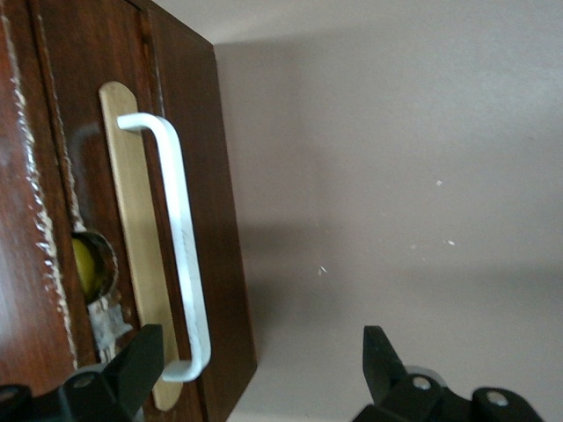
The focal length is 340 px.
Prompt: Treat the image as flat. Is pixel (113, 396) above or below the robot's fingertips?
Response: Below.

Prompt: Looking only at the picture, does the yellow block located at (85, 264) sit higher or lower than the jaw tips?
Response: Higher.

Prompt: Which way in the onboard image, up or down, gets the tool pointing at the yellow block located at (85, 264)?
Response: Up.

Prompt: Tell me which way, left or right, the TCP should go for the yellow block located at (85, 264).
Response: Left.

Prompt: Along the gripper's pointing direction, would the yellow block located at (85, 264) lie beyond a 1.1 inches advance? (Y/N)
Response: N.

